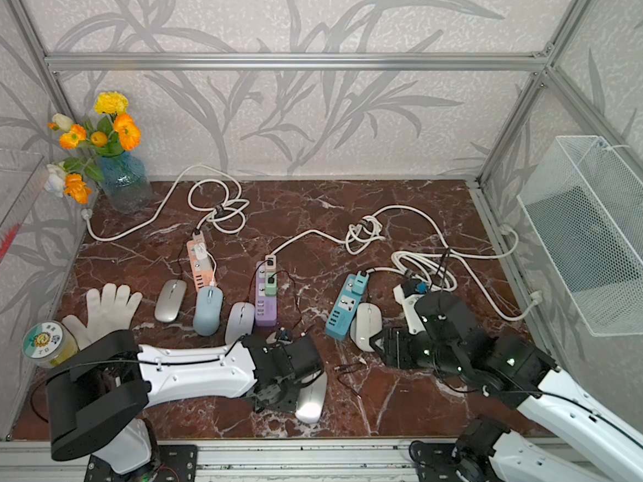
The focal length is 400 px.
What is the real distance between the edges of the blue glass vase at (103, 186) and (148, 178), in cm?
11.5
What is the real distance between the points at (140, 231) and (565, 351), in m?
1.095
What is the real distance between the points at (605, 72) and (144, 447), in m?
1.106
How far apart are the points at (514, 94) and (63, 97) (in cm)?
116.0
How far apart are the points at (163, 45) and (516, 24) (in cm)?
81.4
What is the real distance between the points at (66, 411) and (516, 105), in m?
1.187
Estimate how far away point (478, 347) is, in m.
0.566
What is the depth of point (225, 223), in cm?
111.4
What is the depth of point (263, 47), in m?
0.960
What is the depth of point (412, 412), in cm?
81.9
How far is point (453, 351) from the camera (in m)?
0.558
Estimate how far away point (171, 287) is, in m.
0.972
